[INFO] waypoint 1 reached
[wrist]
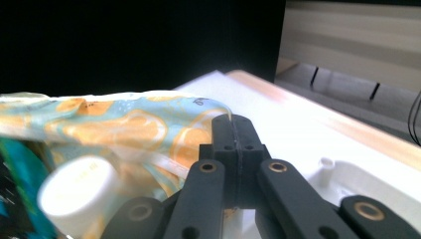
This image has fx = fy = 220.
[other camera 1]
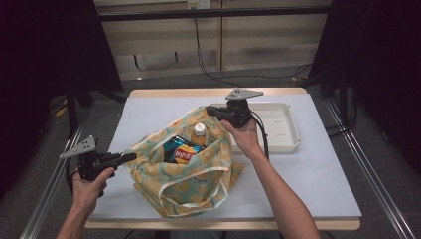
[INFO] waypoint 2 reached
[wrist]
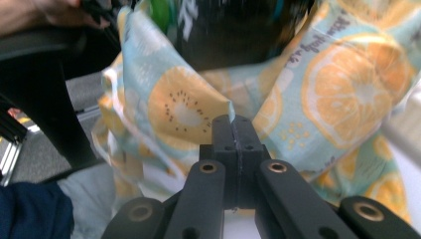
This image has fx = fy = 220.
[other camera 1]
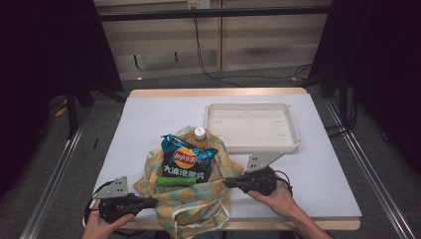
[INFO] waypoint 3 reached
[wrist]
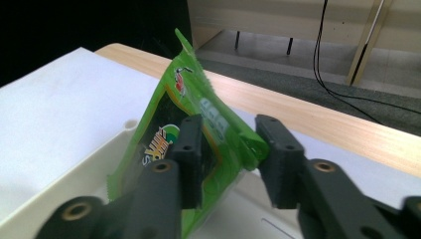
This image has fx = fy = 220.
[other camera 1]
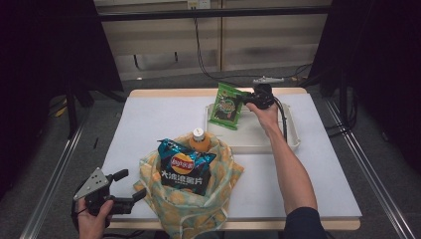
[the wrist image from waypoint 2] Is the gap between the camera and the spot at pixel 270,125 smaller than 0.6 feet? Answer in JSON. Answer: {"value": true}
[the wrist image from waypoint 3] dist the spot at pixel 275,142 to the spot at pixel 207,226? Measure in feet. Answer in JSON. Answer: {"value_ft": 0.4}
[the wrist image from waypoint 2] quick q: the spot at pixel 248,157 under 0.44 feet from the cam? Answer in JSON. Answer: {"value": true}
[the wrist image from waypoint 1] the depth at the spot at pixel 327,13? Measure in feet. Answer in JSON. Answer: {"value_ft": 4.2}
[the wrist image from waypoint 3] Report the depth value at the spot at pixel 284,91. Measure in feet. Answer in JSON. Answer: {"value_ft": 4.4}
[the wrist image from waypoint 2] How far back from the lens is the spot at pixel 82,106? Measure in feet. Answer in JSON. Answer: {"value_ft": 4.6}
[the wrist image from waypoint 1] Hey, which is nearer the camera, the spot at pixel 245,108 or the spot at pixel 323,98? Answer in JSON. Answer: {"value": "spot at pixel 245,108"}
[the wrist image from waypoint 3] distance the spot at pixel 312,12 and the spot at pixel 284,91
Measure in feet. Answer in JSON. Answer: {"value_ft": 1.5}
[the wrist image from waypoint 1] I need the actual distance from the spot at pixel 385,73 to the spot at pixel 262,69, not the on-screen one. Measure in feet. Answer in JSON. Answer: {"value_ft": 2.2}
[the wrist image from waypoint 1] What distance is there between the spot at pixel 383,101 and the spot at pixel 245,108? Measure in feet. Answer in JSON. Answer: {"value_ft": 5.0}
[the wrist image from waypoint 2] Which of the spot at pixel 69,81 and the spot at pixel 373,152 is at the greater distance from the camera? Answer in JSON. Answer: {"value": "spot at pixel 69,81"}
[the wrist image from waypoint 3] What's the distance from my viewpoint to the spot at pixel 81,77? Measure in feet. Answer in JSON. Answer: {"value_ft": 1.2}
